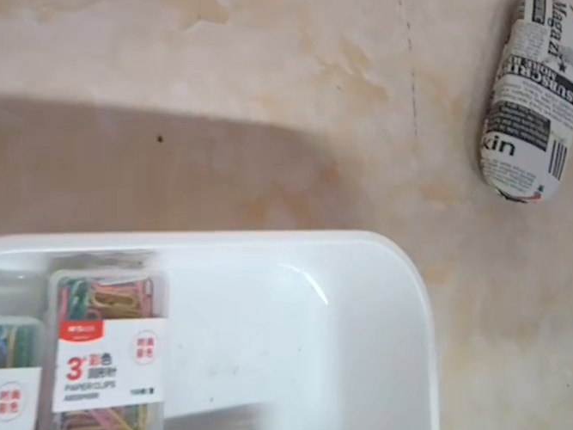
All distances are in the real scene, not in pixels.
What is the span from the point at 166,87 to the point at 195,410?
0.481 feet

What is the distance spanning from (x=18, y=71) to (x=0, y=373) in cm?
11.6

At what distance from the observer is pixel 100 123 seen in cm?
25.8

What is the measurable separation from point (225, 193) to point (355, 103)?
10.7 centimetres

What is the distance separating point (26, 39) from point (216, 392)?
179 mm

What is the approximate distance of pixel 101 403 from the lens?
0.232 metres

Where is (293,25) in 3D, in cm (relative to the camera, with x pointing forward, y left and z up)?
(32.7, -0.3, 10.3)

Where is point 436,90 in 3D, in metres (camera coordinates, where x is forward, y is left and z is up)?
(0.401, -0.100, 0.081)

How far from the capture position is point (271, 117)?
31.7cm

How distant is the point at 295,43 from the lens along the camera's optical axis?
32.8 cm

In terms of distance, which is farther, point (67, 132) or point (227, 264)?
point (227, 264)

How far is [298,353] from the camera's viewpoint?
0.322 m

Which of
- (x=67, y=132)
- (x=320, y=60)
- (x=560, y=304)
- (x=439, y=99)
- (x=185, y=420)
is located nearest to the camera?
(x=67, y=132)

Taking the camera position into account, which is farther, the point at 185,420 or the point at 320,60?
the point at 320,60

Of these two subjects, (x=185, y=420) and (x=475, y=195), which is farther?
(x=475, y=195)

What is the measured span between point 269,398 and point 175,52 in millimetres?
172

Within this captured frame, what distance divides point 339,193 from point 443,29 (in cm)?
14.7

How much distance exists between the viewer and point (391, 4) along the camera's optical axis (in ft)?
1.236

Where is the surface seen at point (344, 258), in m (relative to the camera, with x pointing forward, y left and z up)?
(0.302, -0.028, -0.019)

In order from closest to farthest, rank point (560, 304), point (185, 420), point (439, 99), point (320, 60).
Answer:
point (185, 420), point (320, 60), point (439, 99), point (560, 304)

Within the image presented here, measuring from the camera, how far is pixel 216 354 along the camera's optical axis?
0.954 feet

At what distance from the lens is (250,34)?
0.309 m

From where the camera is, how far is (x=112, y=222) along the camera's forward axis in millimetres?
262
